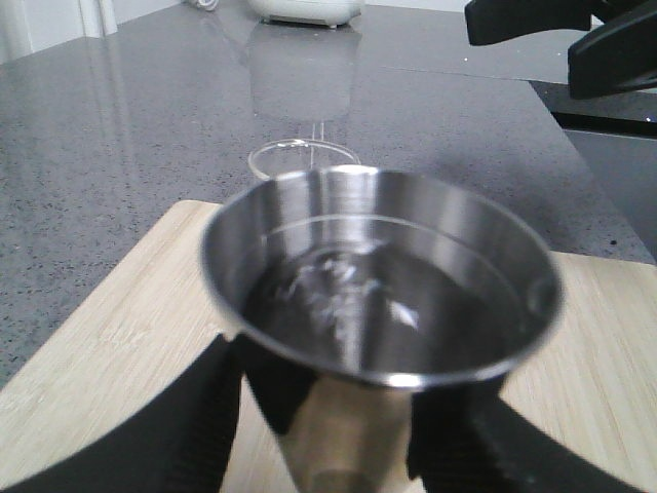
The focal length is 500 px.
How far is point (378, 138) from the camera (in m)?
0.47
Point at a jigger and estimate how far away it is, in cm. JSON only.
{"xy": [382, 297], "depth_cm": 12.0}
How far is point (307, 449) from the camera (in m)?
0.09
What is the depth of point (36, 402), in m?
0.18
